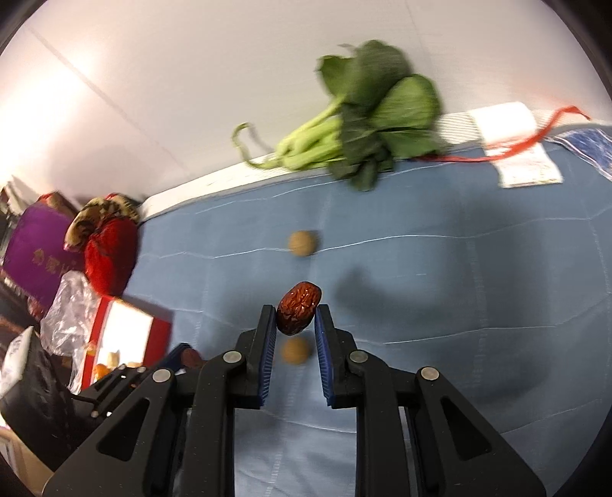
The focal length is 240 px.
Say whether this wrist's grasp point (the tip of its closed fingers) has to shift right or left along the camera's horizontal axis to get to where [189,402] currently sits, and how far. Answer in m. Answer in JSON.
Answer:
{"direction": "left", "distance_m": 0.037}

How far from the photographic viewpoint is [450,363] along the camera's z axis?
0.111m

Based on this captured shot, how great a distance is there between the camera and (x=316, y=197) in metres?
0.229

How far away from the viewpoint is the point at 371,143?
177 mm

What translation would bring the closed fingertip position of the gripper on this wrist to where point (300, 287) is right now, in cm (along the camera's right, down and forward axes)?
(0.3, -1.6, 0.0)

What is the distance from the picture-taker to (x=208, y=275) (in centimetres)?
25.9

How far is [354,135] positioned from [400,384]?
0.181 m

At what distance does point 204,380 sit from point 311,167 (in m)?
0.231

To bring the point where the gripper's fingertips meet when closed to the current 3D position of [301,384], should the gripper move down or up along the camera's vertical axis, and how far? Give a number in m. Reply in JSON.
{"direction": "down", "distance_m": 0.066}

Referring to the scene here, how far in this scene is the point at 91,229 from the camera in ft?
1.340

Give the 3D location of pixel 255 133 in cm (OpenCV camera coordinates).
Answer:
(-5.1, -15.3, 27.9)

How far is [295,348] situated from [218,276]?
13.0 centimetres

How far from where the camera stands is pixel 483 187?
13.9 cm

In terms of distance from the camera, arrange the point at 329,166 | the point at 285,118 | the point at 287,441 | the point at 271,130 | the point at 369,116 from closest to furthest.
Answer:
the point at 287,441 < the point at 369,116 < the point at 329,166 < the point at 285,118 < the point at 271,130

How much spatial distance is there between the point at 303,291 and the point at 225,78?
0.798ft

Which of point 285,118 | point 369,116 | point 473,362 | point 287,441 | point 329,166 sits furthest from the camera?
point 285,118

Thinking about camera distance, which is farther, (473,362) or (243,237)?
(243,237)

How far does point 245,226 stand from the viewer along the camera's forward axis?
0.862 feet

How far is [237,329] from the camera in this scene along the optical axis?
0.690 feet

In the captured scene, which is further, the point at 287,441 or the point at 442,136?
the point at 442,136

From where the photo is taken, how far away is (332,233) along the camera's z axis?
202mm

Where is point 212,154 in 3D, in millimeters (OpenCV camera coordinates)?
(-126, -148, 327)

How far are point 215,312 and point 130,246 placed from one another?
295 mm

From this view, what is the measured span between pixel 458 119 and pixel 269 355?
0.863ft

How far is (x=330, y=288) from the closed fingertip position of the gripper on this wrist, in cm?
5.9

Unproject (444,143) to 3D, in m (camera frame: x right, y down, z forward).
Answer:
(0.131, -0.094, 0.158)
